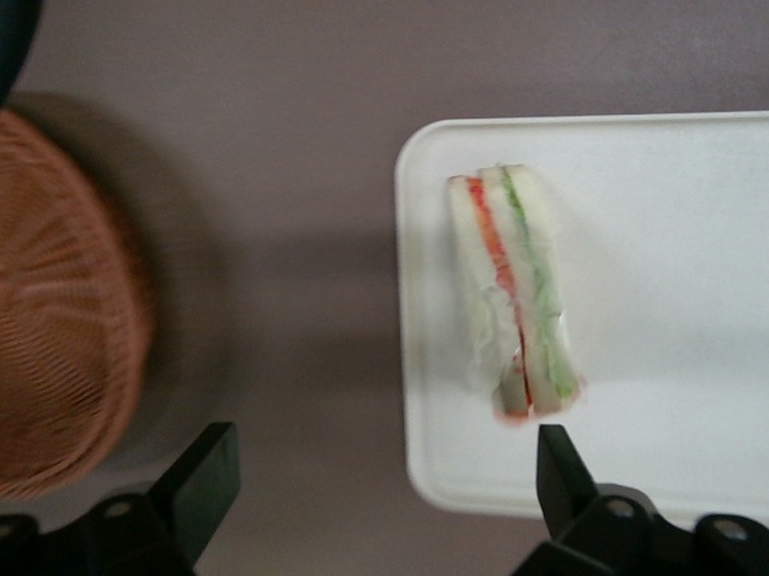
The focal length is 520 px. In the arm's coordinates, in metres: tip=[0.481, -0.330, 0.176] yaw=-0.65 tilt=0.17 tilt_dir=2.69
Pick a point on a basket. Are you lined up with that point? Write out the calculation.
Basket: at (60, 326)
Going straight down, the gripper lands at: (455, 291)
Offset right in the picture ≈ -0.291 m
Offset up in the picture ≈ -0.032 m
Picture right, in the arm's axes = (cos(yaw), sin(yaw)) = (cos(-0.65), sin(-0.65)) = (0.796, -0.605)
Picture up, in the arm's axes = (-sin(yaw), cos(yaw)) = (0.605, 0.796)
Move = offset right × picture right + offset up × picture up = -0.291 × (0.796, -0.605) + (-0.032) × (0.605, 0.796) = (-0.251, 0.151) m
New position = tip + move = (0.481, -0.330) + (-0.251, 0.151) = (0.230, -0.179) m
Length of the move = √((-0.251)² + 0.151²) = 0.293 m
Lined up (within 0.02 m)? 0.293 ≥ 0.02, so no
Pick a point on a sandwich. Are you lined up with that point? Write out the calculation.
Sandwich: at (513, 296)
Going straight down, the gripper lands at: (455, 291)
Offset right in the picture ≈ 0.037 m
Offset up in the picture ≈ 0.001 m
Picture right, in the arm's axes = (cos(yaw), sin(yaw)) = (cos(-0.65), sin(-0.65)) = (0.796, -0.605)
Picture up, in the arm's axes = (-sin(yaw), cos(yaw)) = (0.605, 0.796)
Move = offset right × picture right + offset up × picture up = 0.037 × (0.796, -0.605) + 0.001 × (0.605, 0.796) = (0.030, -0.022) m
New position = tip + move = (0.481, -0.330) + (0.030, -0.022) = (0.511, -0.352) m
Length of the move = √(0.030² + (-0.022)²) = 0.037 m
Lined up (within 0.02 m)? 0.037 ≥ 0.02, so no
